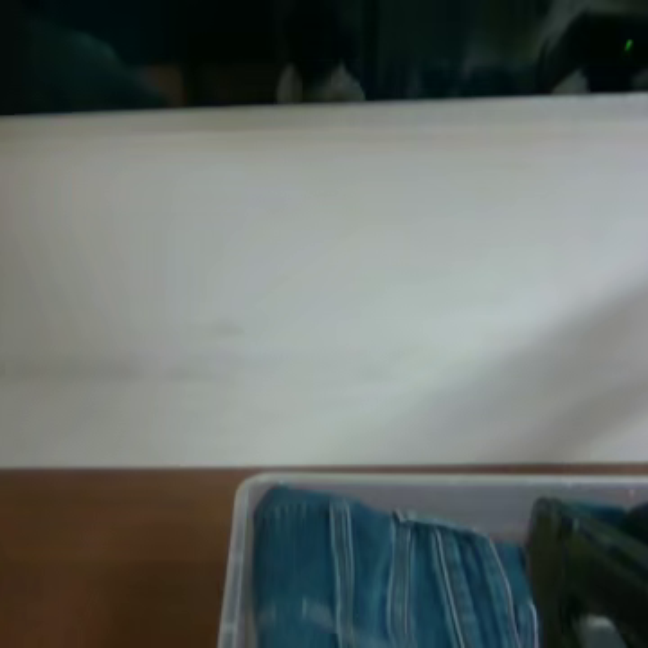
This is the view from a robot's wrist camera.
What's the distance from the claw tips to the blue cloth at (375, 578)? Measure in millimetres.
304 millimetres.

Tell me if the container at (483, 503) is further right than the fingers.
Yep.

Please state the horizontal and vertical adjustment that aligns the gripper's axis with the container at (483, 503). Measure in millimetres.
Right: 172 millimetres, then down: 232 millimetres.

